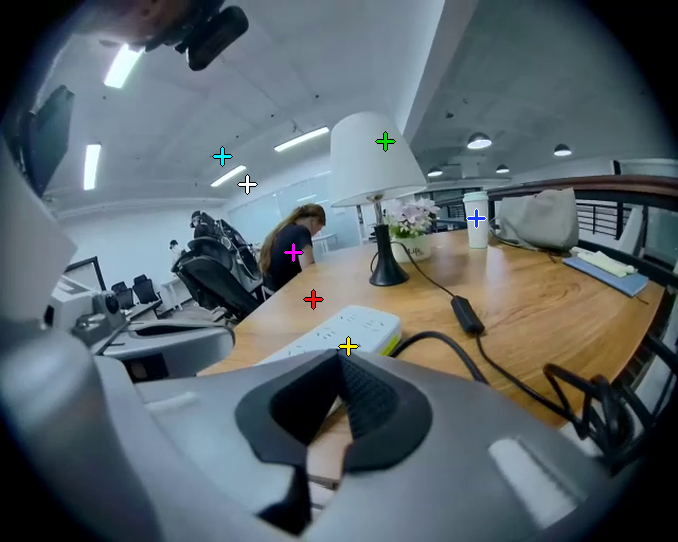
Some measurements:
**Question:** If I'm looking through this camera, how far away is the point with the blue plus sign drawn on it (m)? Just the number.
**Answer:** 0.420

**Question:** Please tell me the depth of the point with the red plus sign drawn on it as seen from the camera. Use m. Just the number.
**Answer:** 0.378

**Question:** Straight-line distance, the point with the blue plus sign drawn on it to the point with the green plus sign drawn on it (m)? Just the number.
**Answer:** 0.427

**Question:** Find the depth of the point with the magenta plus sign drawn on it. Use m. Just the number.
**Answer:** 0.773

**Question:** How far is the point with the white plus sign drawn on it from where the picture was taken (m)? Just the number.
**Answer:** 4.161

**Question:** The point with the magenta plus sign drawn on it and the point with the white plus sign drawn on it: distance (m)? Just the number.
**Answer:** 4.966

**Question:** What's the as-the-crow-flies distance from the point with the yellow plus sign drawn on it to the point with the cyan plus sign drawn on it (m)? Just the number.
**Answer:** 5.341

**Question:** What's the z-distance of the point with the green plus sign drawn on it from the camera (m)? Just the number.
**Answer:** 0.226

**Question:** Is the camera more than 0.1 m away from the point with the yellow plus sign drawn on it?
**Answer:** Yep

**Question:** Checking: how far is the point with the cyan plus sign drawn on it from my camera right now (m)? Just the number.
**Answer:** 3.158

